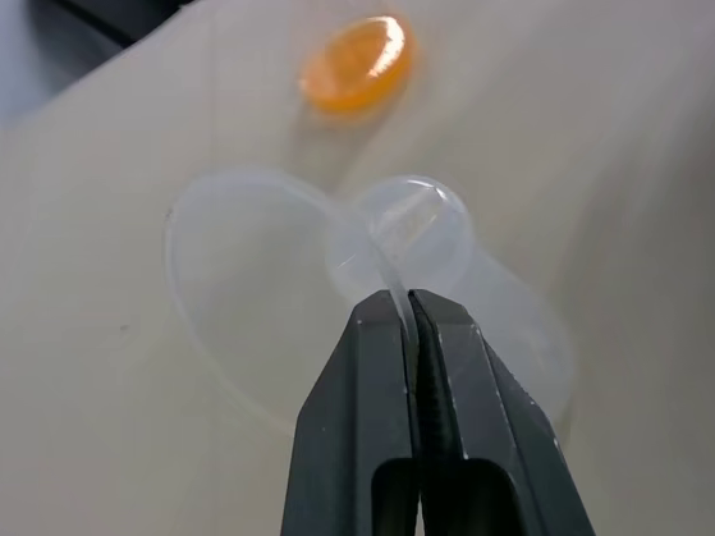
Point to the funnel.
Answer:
[264, 287]

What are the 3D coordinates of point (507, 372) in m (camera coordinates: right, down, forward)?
(0.020, 0.014, 0.067)

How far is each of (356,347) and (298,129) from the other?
0.379m

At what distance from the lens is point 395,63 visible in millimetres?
400

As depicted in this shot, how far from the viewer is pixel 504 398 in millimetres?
63

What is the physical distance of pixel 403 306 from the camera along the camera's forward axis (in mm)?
91

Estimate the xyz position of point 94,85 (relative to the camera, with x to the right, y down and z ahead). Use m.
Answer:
(-0.450, -0.313, 0.864)

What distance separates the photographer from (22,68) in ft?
2.829

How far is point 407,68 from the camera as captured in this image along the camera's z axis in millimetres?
415

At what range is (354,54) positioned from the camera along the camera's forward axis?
42.9 centimetres

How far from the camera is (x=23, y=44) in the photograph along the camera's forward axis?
2.868ft

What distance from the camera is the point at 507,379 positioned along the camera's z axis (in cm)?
6.6
